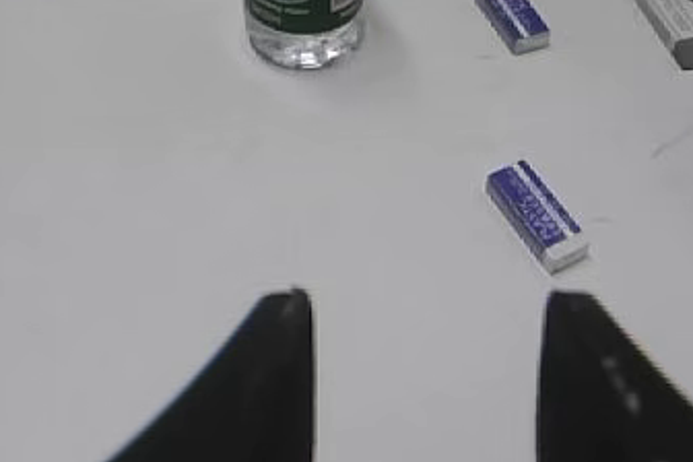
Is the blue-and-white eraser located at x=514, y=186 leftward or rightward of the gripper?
right
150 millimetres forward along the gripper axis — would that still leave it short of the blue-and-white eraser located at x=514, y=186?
yes
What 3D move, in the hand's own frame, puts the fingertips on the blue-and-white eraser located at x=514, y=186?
44 millimetres right, 120 millimetres down, 289 millimetres forward
